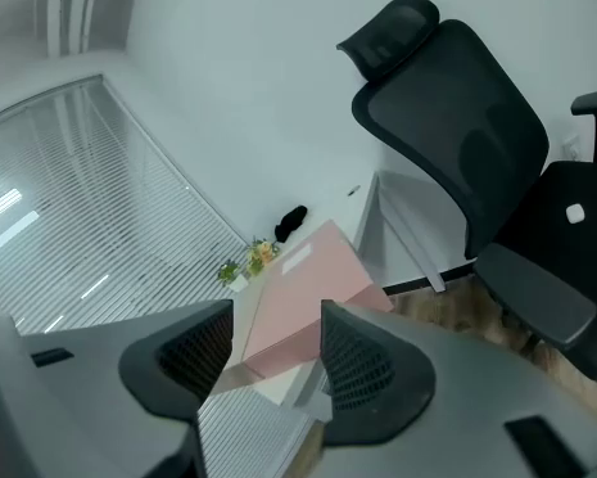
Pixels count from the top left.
* **range to the pink folder near (306, 298):** 0.32 m
* **which nearer the surface at (402, 117) vs the surface at (204, 185):** the surface at (402, 117)
* **the surface at (410, 194) depth estimate:** 0.77 m
* **camera-to-surface at (272, 131) distance:** 0.82 m
* **dist the surface at (334, 63) to the pink folder near (306, 298):** 0.78 m
